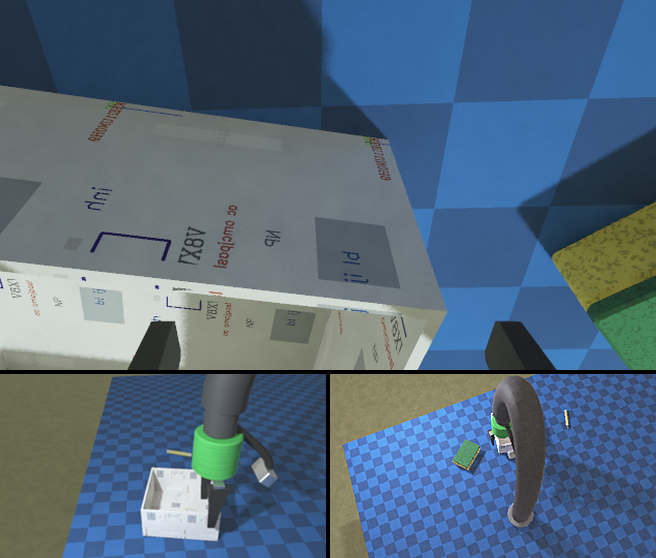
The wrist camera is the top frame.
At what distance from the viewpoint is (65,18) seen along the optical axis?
0.378ft

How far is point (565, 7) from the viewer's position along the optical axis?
0.123 meters

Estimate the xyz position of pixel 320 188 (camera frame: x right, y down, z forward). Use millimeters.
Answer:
(-2, 1, 111)

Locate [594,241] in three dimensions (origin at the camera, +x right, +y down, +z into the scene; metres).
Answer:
(0.087, 0.019, 0.161)

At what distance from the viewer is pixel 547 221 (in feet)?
0.531

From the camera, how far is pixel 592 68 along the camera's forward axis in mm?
133

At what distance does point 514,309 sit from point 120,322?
0.155 m

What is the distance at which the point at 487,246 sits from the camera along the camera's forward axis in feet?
0.547

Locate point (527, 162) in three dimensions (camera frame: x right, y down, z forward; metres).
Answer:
(0.060, -0.007, 0.148)

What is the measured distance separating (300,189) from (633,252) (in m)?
0.109

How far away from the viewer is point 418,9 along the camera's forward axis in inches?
4.75

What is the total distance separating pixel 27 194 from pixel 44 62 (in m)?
0.051

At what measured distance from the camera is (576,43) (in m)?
0.129

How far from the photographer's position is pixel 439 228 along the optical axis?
16.1 centimetres

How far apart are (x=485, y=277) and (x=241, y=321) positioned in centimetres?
9.4

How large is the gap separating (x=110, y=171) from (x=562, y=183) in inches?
5.24

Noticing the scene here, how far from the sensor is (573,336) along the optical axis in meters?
0.197
